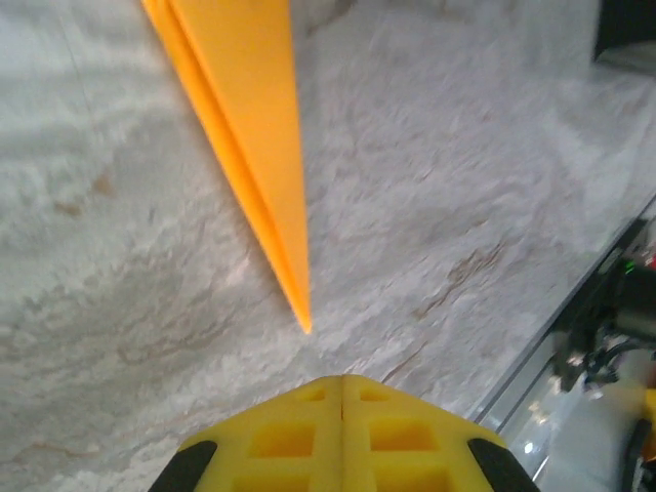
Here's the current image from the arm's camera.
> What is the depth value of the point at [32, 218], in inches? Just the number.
3.0
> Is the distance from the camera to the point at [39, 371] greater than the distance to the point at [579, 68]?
nope
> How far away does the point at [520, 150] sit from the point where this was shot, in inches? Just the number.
7.9
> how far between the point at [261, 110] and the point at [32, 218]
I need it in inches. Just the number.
2.1
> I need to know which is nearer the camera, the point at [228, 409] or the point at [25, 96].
point at [25, 96]
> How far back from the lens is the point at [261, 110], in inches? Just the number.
3.8
